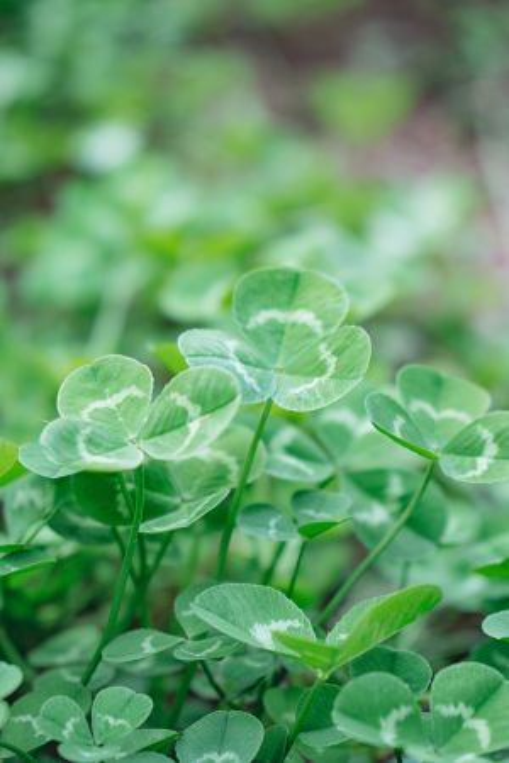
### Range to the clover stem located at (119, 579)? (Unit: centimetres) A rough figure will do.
26 centimetres

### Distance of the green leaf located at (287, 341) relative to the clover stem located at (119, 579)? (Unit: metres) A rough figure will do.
0.05 metres

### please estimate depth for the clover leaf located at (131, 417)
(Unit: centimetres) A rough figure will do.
26 centimetres

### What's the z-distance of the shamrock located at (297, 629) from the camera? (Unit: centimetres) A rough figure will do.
26 centimetres

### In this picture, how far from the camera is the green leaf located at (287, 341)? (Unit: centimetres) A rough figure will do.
28 centimetres

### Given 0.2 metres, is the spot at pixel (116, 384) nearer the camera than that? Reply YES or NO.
NO

